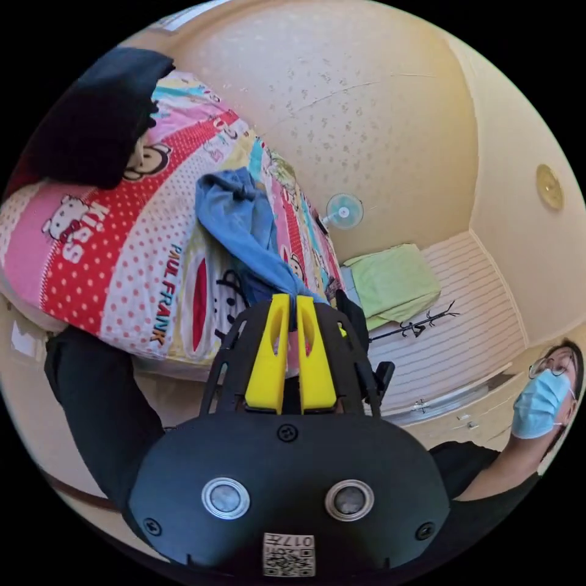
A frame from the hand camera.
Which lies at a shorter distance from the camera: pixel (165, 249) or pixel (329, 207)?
Of pixel (165, 249) and pixel (329, 207), the camera is closer to pixel (165, 249).
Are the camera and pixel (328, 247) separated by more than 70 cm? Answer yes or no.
Yes
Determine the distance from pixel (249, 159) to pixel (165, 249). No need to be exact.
A straight line from pixel (249, 159) to pixel (165, 249) would be 77 cm long.
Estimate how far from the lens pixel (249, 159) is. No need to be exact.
The distance between the lens and pixel (249, 159) is 67 cm.
